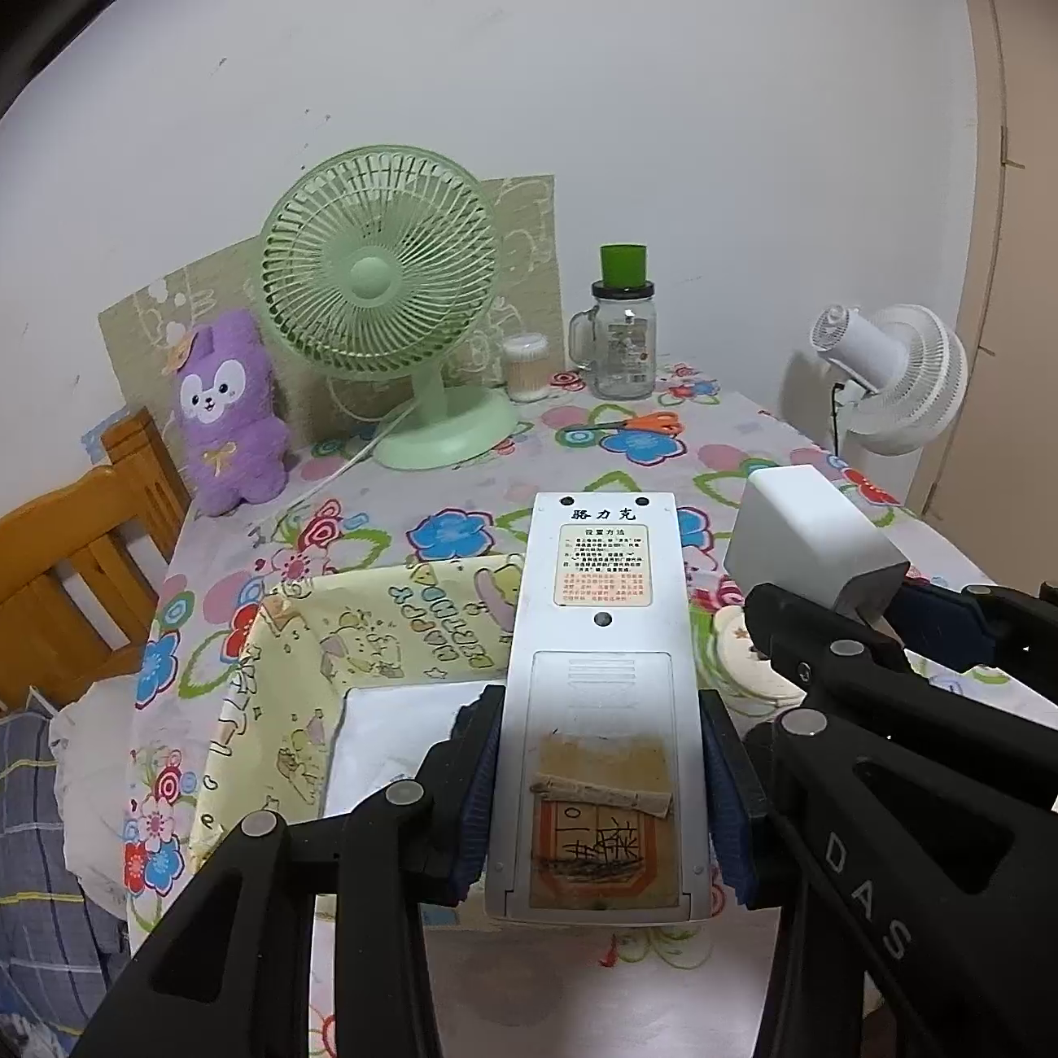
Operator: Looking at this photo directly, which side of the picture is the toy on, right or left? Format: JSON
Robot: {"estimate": "left"}
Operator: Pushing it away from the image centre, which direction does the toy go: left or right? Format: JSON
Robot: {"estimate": "left"}
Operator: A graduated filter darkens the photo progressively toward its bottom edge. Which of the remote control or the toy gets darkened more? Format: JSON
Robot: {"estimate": "the remote control"}
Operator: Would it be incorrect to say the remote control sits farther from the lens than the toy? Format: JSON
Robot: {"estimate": "yes"}
